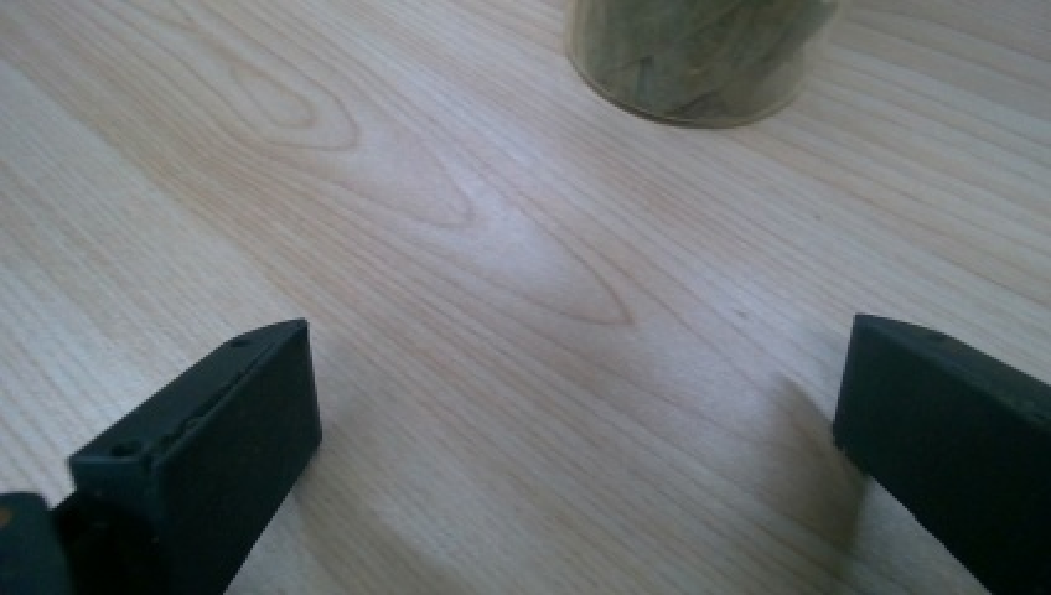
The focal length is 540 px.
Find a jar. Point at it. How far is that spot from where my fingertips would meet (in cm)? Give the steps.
Where the fingertips would meet: at (566, 338), depth ~ 11.2 cm
Jar: at (697, 63), depth ~ 11.5 cm
Forward = object depth - fingertip depth = 11.5 - 11.2 = 0.3 cm
Right of the fingertips ~ 2.8 cm
Down from the fingertips ~ -5.9 cm
Distance = sqrt(forward**2 + right**2 + down**2) = sqrt(0.3**2 + 2.8**2 + (-5.9)**2) = 6.5 cm
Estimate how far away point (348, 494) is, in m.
0.091
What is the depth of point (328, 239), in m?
0.115
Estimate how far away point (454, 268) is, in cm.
11.1
